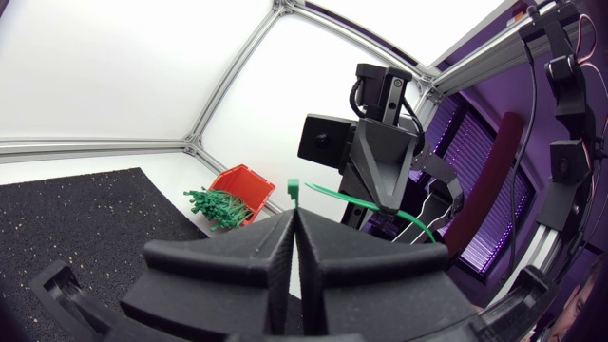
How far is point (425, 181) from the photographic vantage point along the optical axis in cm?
214.2

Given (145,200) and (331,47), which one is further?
(331,47)

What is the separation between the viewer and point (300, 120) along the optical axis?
31.68 inches

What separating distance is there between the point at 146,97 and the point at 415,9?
819 mm

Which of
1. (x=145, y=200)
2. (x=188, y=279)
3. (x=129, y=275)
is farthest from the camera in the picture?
(x=145, y=200)

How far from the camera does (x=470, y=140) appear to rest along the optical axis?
6.832ft

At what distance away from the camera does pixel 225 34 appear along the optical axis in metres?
0.670

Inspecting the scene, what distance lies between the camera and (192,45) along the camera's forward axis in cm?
56.6

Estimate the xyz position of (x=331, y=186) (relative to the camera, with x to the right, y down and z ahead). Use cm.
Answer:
(13.5, 12.0, 79.8)

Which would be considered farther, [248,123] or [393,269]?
[248,123]

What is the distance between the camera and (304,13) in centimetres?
76.1

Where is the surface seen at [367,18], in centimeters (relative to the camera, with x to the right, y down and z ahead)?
(25.2, -47.7, 61.4)

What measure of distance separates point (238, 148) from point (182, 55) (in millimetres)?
427

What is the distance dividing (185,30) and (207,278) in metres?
0.680

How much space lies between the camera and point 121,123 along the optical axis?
1.560 ft

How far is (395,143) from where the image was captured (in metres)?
0.150

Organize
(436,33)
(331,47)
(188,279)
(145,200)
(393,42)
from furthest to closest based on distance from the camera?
(331,47)
(393,42)
(436,33)
(145,200)
(188,279)

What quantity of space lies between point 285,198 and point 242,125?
1.093 feet

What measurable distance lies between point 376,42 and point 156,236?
934mm

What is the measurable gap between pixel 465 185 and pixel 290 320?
2.806 meters

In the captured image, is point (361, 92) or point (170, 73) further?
point (170, 73)

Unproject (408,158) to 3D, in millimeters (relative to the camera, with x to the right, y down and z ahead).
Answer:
(79, 2, 137)

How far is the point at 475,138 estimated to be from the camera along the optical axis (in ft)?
6.774
